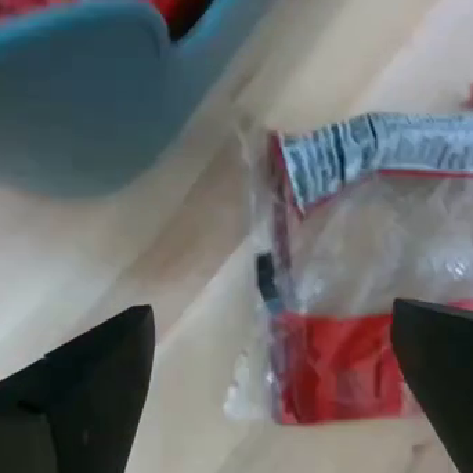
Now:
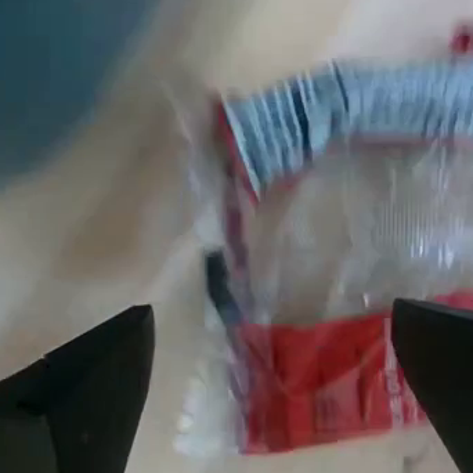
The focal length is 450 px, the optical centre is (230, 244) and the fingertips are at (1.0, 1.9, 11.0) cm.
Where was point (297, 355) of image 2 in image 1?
[328, 342]
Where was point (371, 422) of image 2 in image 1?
[385, 403]
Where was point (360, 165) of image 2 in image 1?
[386, 193]
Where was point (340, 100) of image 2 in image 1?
[371, 141]
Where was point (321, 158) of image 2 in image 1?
[354, 186]
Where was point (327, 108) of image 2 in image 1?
[360, 147]
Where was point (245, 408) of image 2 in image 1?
[282, 384]
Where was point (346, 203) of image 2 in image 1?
[373, 222]
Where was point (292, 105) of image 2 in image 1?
[332, 143]
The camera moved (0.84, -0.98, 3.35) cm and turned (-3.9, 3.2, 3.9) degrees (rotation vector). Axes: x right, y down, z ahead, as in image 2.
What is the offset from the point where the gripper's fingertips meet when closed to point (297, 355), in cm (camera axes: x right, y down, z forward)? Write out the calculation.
In image 1: (328, 342)
Lens distortion: small
With the camera's turn undone = (328, 342) rotated by (3.9, -3.2, -3.9) degrees = (306, 304)
Parallax in y = 304 - 355 = -51 px
Pixels from centre = 304 - 244 = 60 px
Depth = (focal length * move down - pixels from centre * move ahead) / parallax = (450 * (-0.98) - 60 * 3.35) / (-51) = (-441 - 201) / (-51) = -642 / (-51) = 12.6 cm
Right of the camera = (x - centre x) * depth / focal length = (297 - 230) * 12.6 / 450 = 1.9 cm
Down from the camera = (y - centre y) * depth / focal length = (355 - 244) * 12.6 / 450 = 3.1 cm
Offset = (right, down, depth) - fingertips = (1.9, 3.1, 12.6) - (1.0, 1.9, 11.0) = (0.9, 1.2, 1.6) cm
Between the fingers? maybe
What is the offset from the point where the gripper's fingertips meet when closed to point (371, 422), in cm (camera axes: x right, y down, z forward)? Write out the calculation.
In image 1: (385, 403)
Lens distortion: small
With the camera's turn undone = (385, 403) rotated by (3.9, -3.2, -3.9) degrees = (364, 357)
Parallax in y = 357 - 422 = -65 px
Pixels from centre = 357 - 244 = 113 px
Depth = (focal length * move down - pixels from centre * move ahead) / parallax = (450 * (-0.98) - 113 * 3.35) / (-65) = (-441 - 378.55) / (-65) = -819.55 / (-65) = 12.6 cm
Right of the camera = (x - centre x) * depth / focal length = (371 - 230) * 12.6 / 450 = 3.9 cm
Down from the camera = (y - centre y) * depth / focal length = (422 - 244) * 12.6 / 450 = 5.0 cm
Offset = (right, down, depth) - fingertips = (3.9, 5.0, 12.6) - (1.0, 1.9, 11.0) = (2.9, 3.1, 1.6) cm
Between the fingers? no
